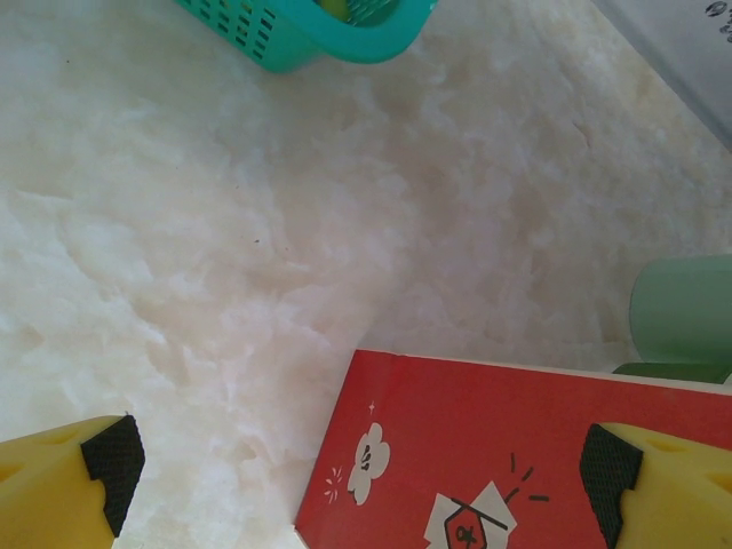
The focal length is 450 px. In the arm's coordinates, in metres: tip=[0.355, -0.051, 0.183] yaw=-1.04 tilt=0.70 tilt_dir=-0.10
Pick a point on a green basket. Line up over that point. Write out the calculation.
Green basket: pixel (380, 22)
Spot straight below the gripper: (221, 365)
Offset right in the image ≈ 0.039 m
Offset up in the image ≈ 0.146 m
Image right, in the arm's axes = (cos(yaw), sin(yaw)) = (cos(-1.04), sin(-1.04)) = (0.506, -0.862)
Image up, in the arm's axes = (-sin(yaw), cos(yaw)) = (0.862, 0.506)
Move = offset right × image right + offset up × image up = 0.039 × (0.506, -0.862) + 0.146 × (0.862, 0.506) = (0.146, 0.040) m
Target = tip + move = (0.355, -0.051) + (0.146, 0.040) = (0.501, -0.011) m
Length of the move = √(0.146² + 0.040²) = 0.151 m
Lined up to begin with (within 0.02 m)? 0.151 ≥ 0.02, so no
